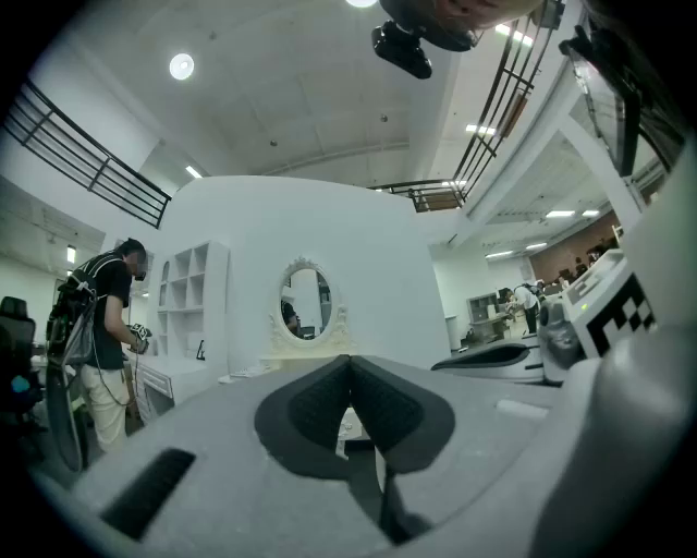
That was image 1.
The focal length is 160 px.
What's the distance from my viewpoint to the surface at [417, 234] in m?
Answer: 1.33m
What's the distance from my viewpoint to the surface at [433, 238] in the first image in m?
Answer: 3.66m
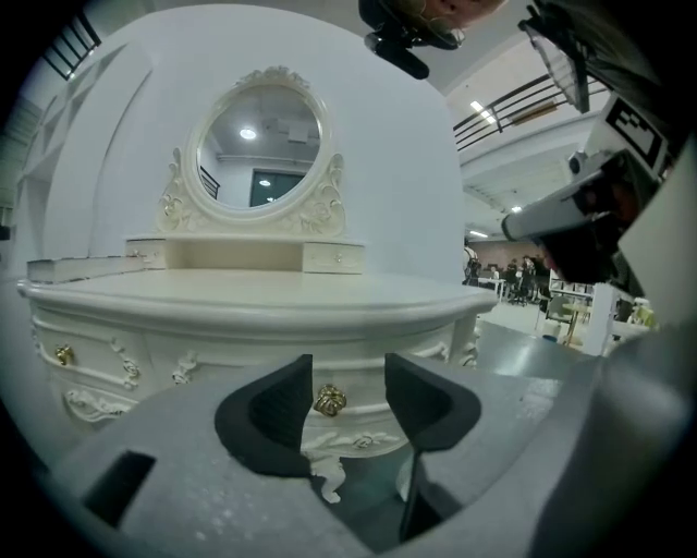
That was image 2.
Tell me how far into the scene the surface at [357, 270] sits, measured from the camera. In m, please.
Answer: 0.46m
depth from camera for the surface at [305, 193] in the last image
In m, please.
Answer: 0.49m
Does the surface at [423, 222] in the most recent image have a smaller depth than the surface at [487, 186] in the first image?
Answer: yes
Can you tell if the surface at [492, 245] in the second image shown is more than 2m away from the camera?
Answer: yes
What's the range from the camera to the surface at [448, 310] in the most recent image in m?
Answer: 0.16m
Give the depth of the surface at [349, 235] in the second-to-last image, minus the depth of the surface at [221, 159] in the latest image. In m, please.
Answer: -1.00m
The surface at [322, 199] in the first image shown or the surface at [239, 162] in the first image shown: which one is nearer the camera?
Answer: the surface at [322, 199] in the first image shown
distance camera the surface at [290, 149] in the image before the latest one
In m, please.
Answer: 4.19m
